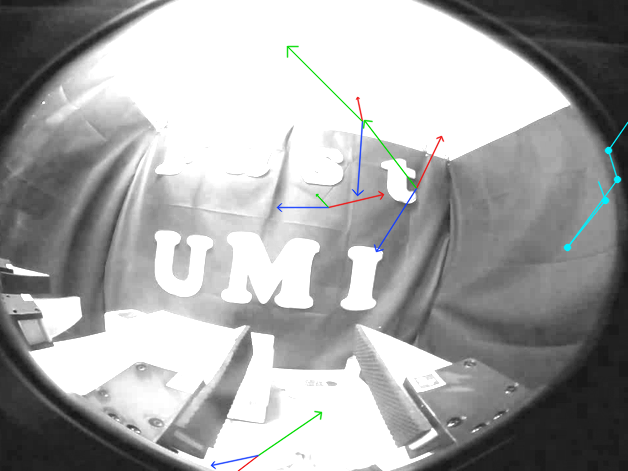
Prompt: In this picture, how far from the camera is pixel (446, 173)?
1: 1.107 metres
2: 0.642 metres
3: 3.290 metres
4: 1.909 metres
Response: 1

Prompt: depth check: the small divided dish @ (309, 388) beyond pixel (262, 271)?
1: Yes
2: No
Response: 2

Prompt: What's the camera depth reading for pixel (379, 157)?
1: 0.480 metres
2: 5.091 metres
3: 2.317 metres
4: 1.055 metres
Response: 4

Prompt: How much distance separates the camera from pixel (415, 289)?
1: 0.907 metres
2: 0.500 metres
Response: 1

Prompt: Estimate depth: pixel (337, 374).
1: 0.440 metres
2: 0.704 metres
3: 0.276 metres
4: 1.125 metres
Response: 2

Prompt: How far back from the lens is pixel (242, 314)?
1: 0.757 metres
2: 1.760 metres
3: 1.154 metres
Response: 1

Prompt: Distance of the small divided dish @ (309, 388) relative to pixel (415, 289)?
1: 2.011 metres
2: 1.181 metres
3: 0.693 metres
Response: 3

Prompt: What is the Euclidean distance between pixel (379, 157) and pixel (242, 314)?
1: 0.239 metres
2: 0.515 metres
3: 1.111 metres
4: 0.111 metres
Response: 3

